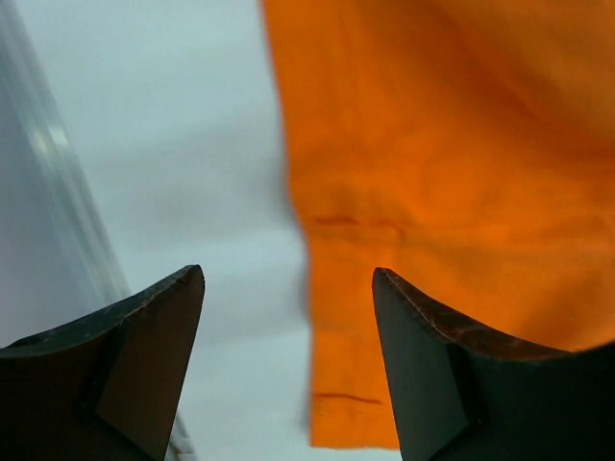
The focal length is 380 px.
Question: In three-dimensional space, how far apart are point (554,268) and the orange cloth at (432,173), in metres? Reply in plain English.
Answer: Estimated: 0.100 metres.

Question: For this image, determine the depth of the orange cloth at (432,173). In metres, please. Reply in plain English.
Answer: 0.221 metres from the camera.

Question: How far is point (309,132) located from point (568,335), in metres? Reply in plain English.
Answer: ~0.212 metres

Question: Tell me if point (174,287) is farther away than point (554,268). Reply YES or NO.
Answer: NO

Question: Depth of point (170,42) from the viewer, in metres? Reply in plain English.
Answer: Roughly 0.208 metres.

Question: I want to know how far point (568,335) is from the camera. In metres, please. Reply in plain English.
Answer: The camera is 0.244 metres from point (568,335).

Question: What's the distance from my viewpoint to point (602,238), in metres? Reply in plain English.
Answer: Roughly 0.222 metres.

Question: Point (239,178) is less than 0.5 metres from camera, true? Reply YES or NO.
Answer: YES

